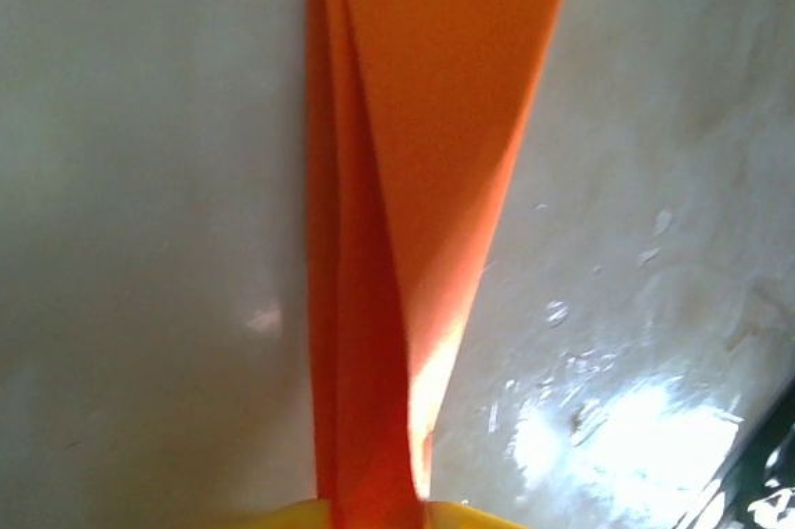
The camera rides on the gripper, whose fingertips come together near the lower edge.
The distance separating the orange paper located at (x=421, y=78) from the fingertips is 3 inches.
